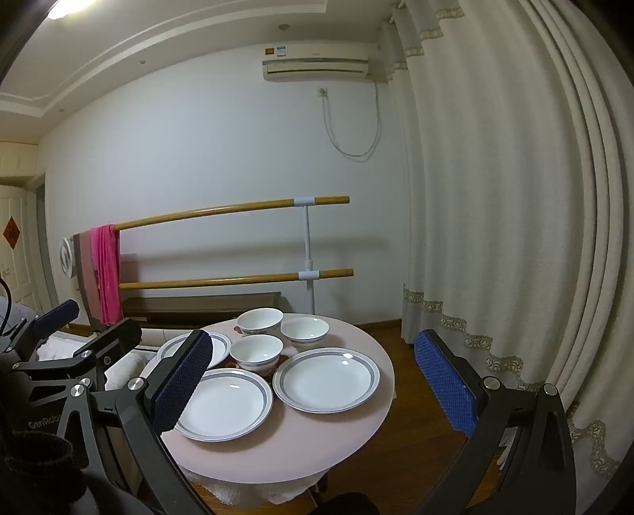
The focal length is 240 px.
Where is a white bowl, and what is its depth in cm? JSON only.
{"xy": [258, 321], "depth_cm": 63.8}
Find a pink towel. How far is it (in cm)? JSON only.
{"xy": [104, 238], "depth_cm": 139.5}
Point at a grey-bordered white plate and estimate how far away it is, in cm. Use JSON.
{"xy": [331, 380], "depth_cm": 45.3}
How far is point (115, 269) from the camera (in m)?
1.457
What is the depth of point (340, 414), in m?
0.360
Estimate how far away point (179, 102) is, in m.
1.492
